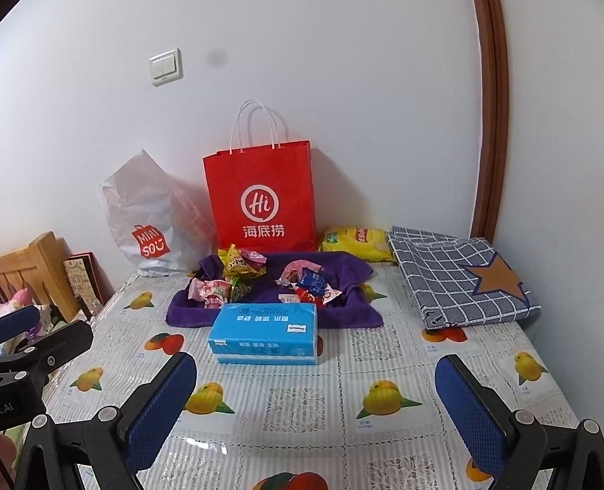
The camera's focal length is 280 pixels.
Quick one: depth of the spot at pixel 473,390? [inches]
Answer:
The depth is 2.8 in.
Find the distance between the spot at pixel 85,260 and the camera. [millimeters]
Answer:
Depth: 800 mm.
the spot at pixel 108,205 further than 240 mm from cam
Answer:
yes
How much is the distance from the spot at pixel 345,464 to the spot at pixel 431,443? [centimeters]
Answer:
Looks like 10.6 cm.
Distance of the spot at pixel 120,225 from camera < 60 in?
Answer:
yes
